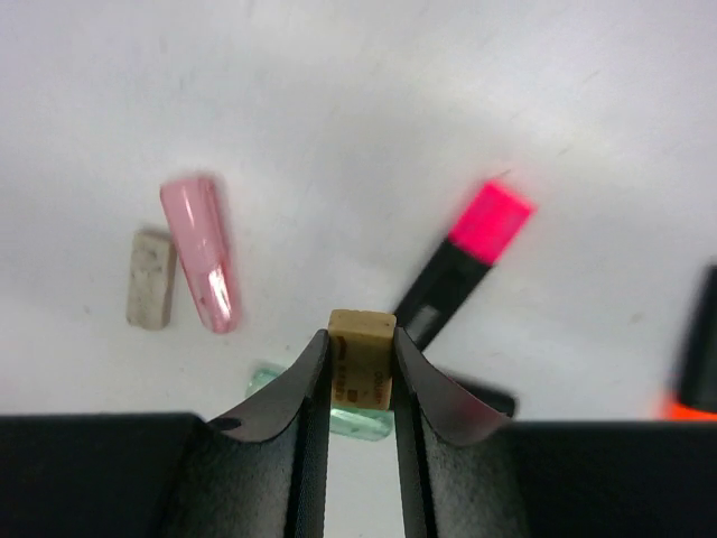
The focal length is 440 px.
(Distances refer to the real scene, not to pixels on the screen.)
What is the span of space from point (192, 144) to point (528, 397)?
224 mm

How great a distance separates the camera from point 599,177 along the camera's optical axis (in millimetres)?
205

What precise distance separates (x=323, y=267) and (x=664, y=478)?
20.9 cm

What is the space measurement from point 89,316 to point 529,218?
0.838ft

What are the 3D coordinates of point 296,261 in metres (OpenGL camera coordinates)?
(-0.038, 0.008, -0.235)

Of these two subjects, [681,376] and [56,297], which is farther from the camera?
[56,297]

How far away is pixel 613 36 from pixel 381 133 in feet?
0.354

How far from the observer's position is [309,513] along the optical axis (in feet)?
0.278

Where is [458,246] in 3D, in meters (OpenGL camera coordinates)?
(0.043, 0.014, -0.210)

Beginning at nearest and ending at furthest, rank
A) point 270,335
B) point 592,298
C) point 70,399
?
point 592,298, point 270,335, point 70,399

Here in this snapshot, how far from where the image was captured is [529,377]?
240 millimetres

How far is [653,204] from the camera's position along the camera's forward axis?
0.206 metres

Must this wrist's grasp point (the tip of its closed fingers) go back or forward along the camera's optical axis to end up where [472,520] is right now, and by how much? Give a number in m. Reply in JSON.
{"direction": "back", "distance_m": 0.097}

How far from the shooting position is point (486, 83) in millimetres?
199

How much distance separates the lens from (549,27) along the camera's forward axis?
0.189 meters

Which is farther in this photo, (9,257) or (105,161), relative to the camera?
(9,257)

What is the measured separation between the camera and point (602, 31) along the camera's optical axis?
18.8cm

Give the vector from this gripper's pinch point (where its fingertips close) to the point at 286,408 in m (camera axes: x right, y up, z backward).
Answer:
(-0.014, -0.008, 0.065)

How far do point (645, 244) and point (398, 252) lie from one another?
0.396 feet

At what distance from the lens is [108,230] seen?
0.796 feet

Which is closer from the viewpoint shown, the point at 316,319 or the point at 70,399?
the point at 316,319

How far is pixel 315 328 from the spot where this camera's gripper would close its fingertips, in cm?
10.1

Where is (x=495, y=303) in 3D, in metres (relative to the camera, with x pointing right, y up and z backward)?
(0.067, -0.014, -0.230)

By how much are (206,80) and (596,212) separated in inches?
7.83

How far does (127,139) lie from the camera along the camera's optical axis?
226mm

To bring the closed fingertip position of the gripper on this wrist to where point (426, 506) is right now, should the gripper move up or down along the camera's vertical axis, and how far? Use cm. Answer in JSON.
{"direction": "down", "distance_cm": 1.8}

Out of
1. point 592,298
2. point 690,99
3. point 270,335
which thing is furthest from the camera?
point 270,335
